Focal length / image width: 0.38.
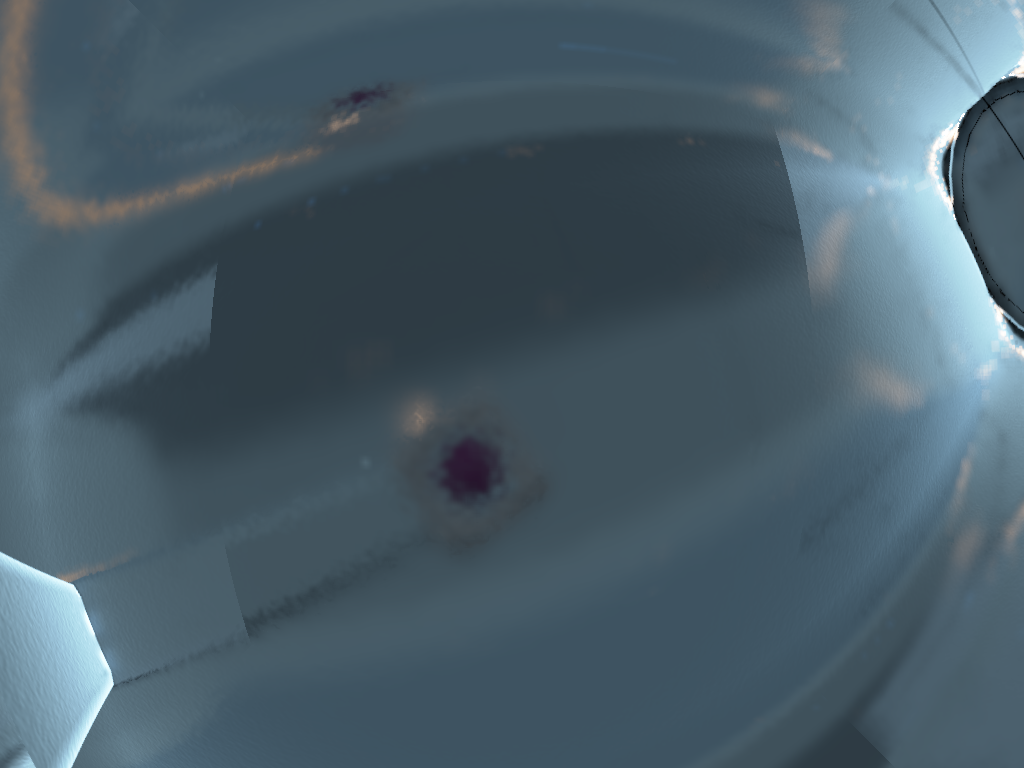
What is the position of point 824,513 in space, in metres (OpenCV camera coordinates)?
(0.028, 0.012, 0.025)

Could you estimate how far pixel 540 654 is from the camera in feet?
0.070

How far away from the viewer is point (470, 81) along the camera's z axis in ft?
0.085

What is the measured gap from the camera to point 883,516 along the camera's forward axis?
2.6cm

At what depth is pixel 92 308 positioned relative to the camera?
22 mm

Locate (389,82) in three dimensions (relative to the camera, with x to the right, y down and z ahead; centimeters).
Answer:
(-1.0, -2.5, 2.4)

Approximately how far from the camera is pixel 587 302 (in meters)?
0.027

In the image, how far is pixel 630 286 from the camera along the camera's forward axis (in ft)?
0.092

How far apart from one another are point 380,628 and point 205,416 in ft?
0.065

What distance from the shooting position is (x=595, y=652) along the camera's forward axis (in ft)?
0.071

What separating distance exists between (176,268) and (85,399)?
1.7 centimetres

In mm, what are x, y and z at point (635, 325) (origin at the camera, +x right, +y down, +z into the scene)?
(9, -4, 27)

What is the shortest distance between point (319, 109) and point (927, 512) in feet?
0.258

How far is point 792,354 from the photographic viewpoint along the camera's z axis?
29mm

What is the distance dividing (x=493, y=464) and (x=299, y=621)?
1.8 cm

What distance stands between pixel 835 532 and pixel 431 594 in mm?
35

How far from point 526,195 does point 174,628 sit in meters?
0.047

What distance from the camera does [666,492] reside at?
2.5 centimetres
